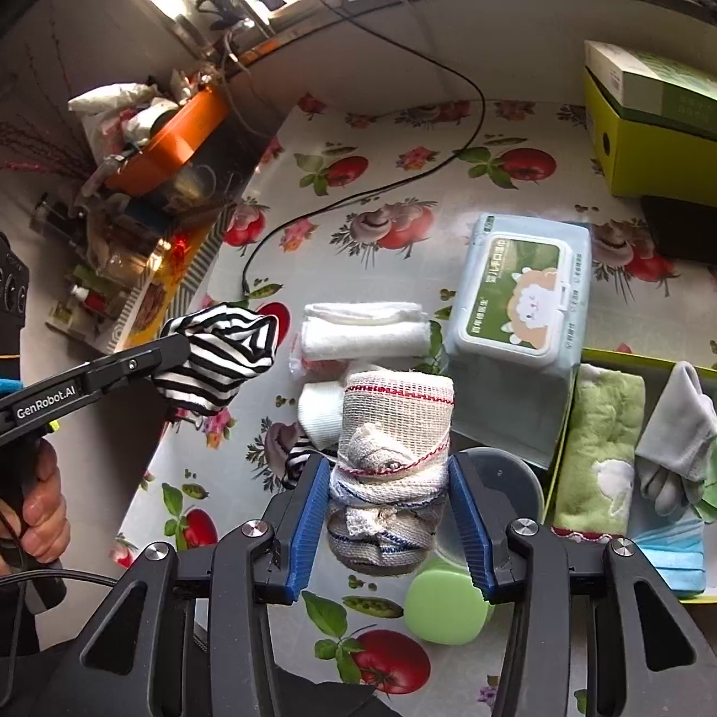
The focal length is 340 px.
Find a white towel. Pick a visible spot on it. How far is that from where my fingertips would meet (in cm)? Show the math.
Where the fingertips would meet: pixel (388, 468), depth ≈ 12.9 cm
White towel: pixel (385, 330), depth ≈ 26.3 cm
Forward = object depth - fingertip depth = 26.3 - 12.9 = 13.4 cm
Right of the fingertips ≈ -0.2 cm
Down from the fingertips ≈ -7.1 cm
Total distance = √(forward² + right² + down²) = √(13.4² + (-0.2)² + (-7.1)²) = 15.2 cm
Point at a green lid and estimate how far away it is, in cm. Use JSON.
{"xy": [446, 611], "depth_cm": 15.4}
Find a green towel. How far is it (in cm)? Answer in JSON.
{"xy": [596, 474], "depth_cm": 16.6}
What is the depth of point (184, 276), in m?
0.44
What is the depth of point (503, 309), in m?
0.19
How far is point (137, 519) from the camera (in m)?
0.33
